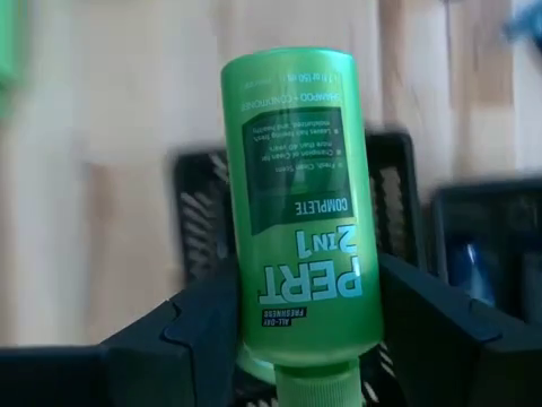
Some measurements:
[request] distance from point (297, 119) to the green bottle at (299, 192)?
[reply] 1.8 centimetres
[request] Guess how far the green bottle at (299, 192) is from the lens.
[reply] 8.8 centimetres
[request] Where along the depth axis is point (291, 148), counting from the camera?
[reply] 8.9 centimetres
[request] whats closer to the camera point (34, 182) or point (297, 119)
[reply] point (297, 119)
